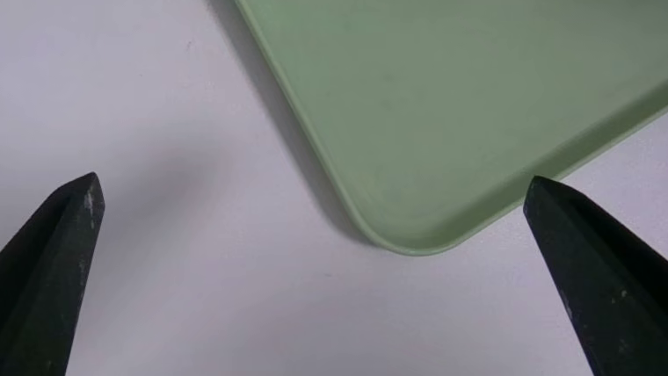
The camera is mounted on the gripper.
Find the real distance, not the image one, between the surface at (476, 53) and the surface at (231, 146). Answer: ~0.11 metres
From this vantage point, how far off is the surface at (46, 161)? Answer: ~0.20 metres
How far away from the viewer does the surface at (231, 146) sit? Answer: ~0.22 metres
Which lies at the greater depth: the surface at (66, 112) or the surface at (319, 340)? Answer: The surface at (319, 340)
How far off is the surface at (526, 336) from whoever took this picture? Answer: ~0.27 metres
